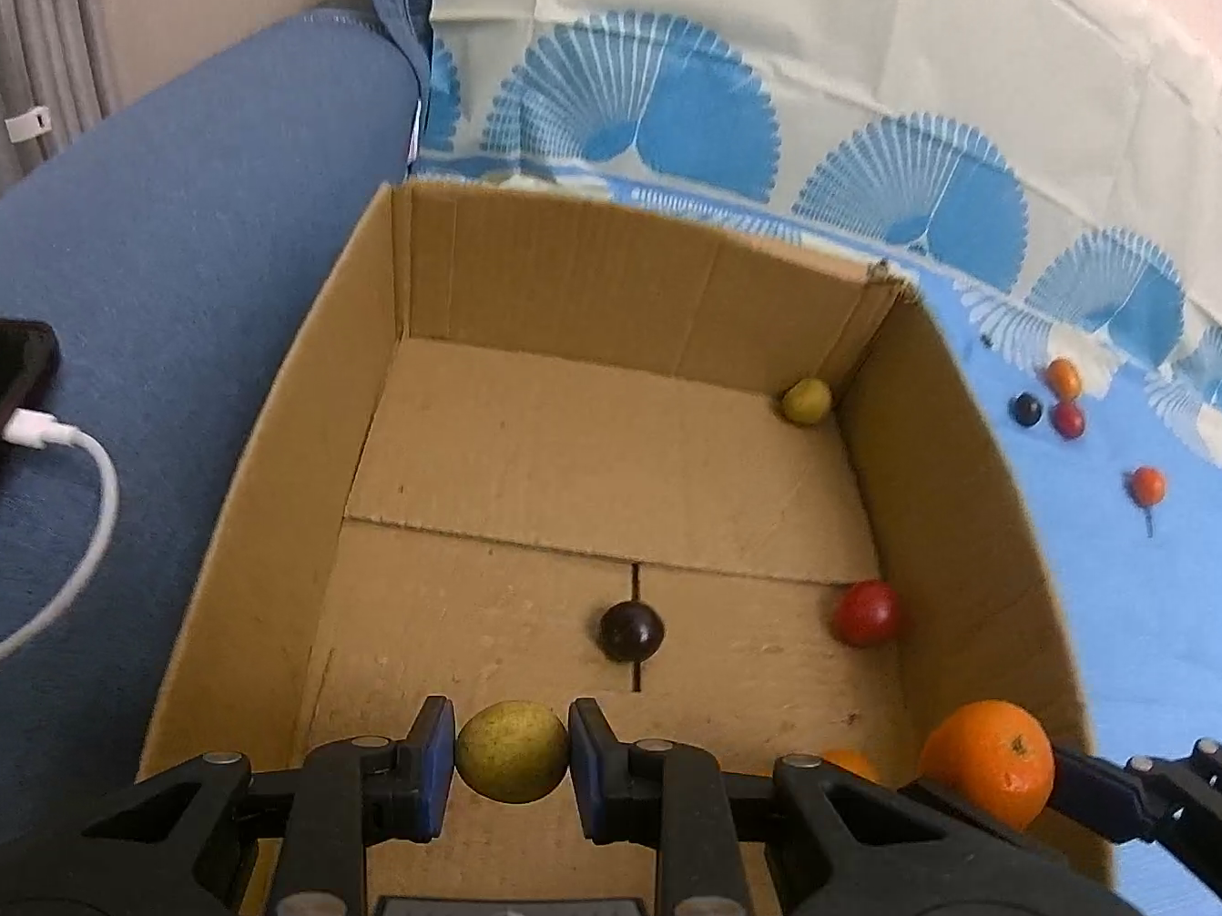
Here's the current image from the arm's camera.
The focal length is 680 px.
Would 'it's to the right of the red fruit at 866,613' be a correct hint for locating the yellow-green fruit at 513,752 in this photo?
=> no
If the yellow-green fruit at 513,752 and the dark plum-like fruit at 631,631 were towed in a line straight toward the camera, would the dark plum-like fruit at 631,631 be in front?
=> no
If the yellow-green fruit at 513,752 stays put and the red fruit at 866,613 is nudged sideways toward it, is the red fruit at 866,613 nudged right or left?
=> left
